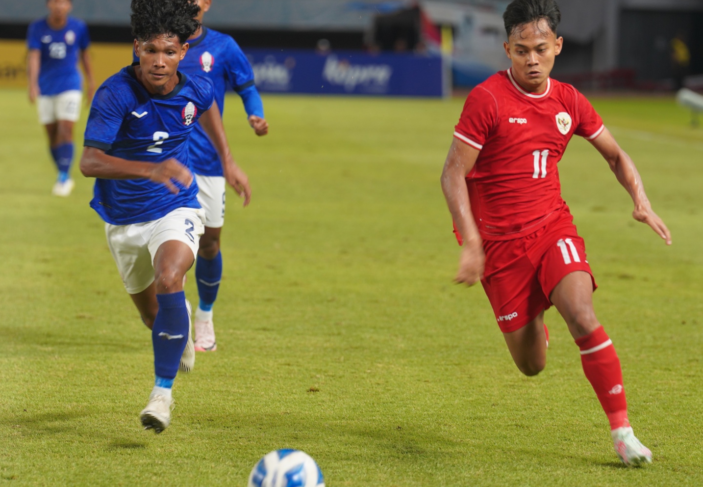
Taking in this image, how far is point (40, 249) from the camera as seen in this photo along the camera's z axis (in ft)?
60.0

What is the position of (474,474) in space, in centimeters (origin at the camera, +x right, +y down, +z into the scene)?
(52, 97, 806)

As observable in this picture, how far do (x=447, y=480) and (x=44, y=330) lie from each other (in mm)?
5353

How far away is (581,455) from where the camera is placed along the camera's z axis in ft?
28.0

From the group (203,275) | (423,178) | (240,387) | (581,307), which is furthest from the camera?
(423,178)

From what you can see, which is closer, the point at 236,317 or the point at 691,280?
the point at 236,317

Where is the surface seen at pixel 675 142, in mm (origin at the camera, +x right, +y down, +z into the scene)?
(7092, -2203, 41982)

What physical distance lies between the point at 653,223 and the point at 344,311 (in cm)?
539

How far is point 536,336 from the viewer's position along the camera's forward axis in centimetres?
906

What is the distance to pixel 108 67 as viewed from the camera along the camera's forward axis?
7176 cm

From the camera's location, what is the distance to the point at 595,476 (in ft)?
26.3

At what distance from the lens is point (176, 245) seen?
30.2 ft

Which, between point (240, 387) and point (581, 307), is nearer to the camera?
point (581, 307)

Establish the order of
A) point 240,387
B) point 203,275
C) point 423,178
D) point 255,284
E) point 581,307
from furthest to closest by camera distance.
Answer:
point 423,178 > point 255,284 > point 203,275 > point 240,387 > point 581,307

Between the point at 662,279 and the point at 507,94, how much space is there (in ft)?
27.4

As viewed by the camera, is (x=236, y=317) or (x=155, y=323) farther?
(x=236, y=317)

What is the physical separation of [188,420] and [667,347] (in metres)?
4.22

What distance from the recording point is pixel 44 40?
24.5m

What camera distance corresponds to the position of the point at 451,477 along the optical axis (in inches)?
315

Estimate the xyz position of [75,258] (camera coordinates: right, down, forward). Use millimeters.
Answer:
(-2522, 137, 17572)

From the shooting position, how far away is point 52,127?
25102 mm

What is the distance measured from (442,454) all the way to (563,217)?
1.30 metres

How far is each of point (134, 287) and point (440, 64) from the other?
63297 millimetres
